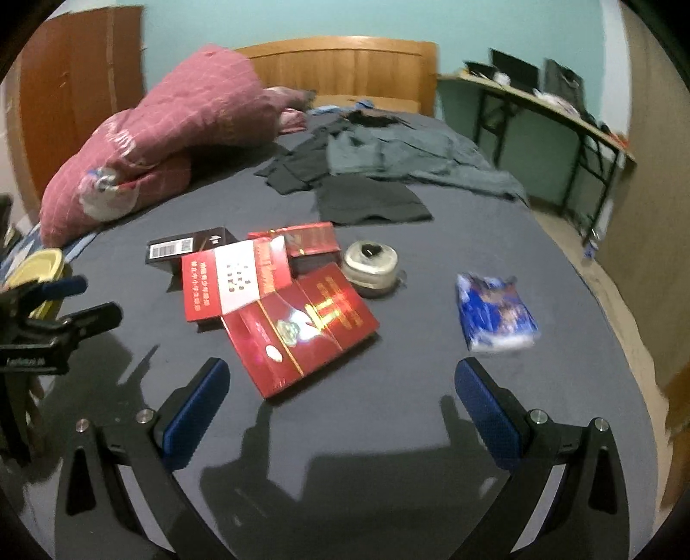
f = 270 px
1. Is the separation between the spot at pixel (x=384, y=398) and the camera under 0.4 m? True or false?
true
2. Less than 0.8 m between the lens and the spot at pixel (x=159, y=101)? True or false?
true
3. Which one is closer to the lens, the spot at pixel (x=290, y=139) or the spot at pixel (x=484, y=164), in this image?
the spot at pixel (x=484, y=164)
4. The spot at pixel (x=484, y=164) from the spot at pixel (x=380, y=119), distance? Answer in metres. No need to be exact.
0.49 m
